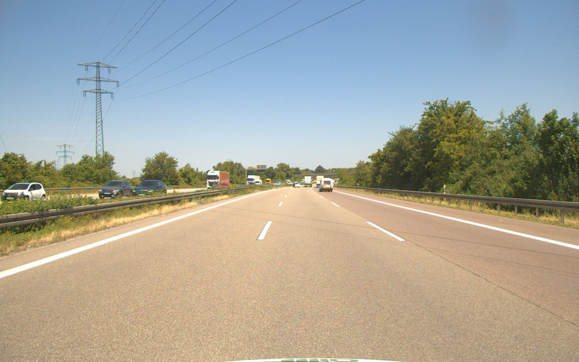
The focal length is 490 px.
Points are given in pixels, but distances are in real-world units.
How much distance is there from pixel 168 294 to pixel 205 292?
487mm

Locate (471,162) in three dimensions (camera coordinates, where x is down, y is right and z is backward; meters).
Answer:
(-1.29, 15.31, -42.04)

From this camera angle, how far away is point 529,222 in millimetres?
18057

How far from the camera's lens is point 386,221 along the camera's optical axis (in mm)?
18531

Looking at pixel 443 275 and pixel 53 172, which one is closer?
pixel 443 275

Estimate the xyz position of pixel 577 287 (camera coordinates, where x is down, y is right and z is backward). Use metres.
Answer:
(1.51, 4.11, -7.06)

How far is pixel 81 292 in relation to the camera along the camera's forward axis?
6.65 meters

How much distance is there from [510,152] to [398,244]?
2704cm

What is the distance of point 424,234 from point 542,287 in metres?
6.85

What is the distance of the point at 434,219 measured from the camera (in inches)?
751

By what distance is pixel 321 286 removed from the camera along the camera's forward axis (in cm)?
710

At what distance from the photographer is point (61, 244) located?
1171cm

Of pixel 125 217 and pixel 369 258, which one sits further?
pixel 125 217

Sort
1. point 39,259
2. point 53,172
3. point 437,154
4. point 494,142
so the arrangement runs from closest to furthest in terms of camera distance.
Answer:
point 39,259, point 494,142, point 437,154, point 53,172

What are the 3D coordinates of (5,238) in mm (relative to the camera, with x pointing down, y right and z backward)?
(1318, -6634, -11182)

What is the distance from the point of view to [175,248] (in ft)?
35.8

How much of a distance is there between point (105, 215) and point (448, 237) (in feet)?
40.9

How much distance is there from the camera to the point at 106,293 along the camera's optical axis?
21.6ft

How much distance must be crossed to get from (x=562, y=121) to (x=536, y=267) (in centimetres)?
2032

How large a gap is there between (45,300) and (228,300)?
7.58 ft

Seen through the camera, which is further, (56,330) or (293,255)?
(293,255)

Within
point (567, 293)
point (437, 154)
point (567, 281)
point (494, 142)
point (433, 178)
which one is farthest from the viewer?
point (433, 178)

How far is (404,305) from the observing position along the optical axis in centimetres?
594
